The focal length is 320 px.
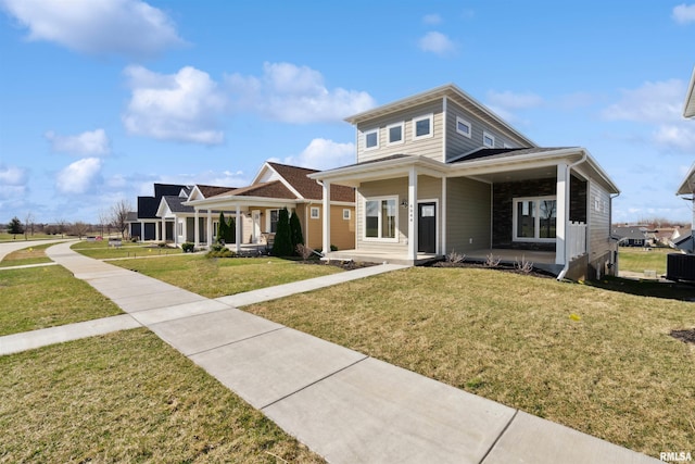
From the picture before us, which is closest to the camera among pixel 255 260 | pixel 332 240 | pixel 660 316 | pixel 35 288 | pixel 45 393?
pixel 45 393

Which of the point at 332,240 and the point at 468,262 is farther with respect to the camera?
the point at 332,240

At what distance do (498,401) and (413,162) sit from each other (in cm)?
819

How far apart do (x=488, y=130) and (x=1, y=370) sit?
1644cm

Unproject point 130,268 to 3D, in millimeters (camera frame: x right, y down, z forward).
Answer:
(-8716, 1485, 12945)

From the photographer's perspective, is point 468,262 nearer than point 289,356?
No

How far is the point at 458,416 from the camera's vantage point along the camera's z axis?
281cm

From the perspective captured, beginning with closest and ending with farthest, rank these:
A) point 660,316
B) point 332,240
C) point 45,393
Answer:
point 45,393 → point 660,316 → point 332,240

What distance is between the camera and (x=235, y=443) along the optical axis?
2.48m

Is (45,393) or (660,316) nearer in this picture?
(45,393)

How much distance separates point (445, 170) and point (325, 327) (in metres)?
8.18

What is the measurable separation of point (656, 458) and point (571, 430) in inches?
19.8

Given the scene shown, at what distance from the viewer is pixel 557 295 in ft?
23.1

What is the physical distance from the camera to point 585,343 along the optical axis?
4395mm

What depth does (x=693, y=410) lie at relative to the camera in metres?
2.89

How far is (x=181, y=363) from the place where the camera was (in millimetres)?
3902

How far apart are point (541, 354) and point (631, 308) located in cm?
375

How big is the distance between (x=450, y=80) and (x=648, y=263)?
29.6 m

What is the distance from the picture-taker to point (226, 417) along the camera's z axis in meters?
2.80

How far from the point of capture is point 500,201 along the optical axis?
47.7ft

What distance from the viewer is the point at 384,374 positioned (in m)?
3.61

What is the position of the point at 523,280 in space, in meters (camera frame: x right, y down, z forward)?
(4.51, 1.25, 8.23)

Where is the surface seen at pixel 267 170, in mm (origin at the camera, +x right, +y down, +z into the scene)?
(-5446, -4223, 21953)
